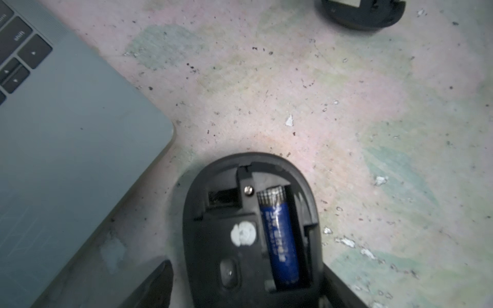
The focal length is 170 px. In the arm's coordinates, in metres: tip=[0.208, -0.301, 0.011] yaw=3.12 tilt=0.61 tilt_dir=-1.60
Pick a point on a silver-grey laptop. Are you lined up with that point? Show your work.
Silver-grey laptop: pixel (84, 134)
Spot straight below the gripper: (241, 262)
Offset right in the picture ≈ -0.090 m
Offset up in the picture ≈ 0.068 m
Picture right, in the arm's axes = (cos(yaw), sin(yaw)) = (cos(3.12), sin(3.12)) = (-1.000, 0.022)
Picture up, in the arm's axes = (-sin(yaw), cos(yaw)) = (-0.022, -1.000)
Move = offset right × picture right + offset up × picture up = -0.090 × (-1.000, 0.022) + 0.068 × (-0.022, -1.000) = (0.089, -0.070) m
New position = tip + move = (0.208, -0.301) + (0.089, -0.070) = (0.297, -0.371) m
Length of the move = √(0.089² + (-0.070)²) = 0.113 m
Lined up (within 0.02 m)? 0.113 ≥ 0.02, so no
